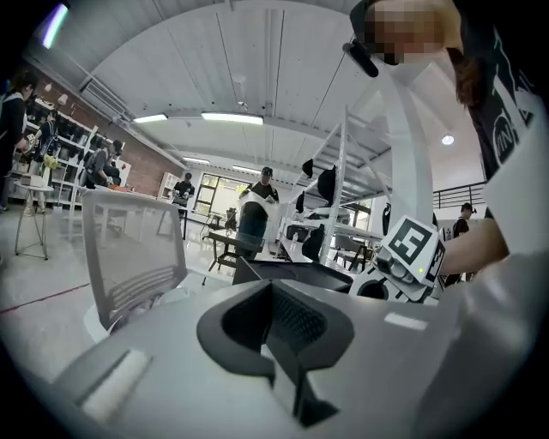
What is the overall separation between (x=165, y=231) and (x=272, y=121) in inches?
104.83

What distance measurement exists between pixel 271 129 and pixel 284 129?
1.560 feet

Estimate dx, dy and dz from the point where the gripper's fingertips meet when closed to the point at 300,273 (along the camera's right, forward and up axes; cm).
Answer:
(6.2, 17.2, -7.8)

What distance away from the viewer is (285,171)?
451.8 cm

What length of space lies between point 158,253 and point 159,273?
9.2cm

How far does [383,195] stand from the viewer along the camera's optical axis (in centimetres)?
98.7

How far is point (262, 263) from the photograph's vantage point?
0.284 m

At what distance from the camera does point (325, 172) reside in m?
0.809

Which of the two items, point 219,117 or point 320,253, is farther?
point 219,117

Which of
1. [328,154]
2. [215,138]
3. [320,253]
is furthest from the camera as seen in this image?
[215,138]

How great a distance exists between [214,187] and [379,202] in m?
8.526

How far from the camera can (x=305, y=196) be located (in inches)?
75.58

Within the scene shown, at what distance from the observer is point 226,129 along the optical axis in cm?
288.3

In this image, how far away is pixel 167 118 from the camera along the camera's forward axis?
1979mm

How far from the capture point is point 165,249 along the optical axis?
489 mm

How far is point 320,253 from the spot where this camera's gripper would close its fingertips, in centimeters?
74.9

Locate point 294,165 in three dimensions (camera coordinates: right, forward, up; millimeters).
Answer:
(821, 4199, 1742)

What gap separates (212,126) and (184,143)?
6.325 feet

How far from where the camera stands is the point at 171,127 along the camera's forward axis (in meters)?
2.850

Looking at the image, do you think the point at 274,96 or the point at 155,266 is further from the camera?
the point at 274,96

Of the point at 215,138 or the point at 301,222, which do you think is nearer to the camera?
the point at 301,222

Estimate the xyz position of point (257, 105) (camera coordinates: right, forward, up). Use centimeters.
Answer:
(-23.8, 195.9, 208.8)

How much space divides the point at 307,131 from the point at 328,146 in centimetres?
134.4

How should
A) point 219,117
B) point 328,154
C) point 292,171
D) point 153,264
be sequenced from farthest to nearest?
point 292,171 → point 219,117 → point 328,154 → point 153,264

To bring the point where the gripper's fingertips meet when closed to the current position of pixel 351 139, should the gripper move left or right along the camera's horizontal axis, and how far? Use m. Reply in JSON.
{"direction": "right", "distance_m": 0.588}

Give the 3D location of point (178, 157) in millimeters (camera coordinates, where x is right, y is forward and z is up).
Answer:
(-3846, 4478, 2503)

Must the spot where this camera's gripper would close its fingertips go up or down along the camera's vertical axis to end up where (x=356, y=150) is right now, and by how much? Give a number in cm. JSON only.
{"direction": "up", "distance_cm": 76.8}
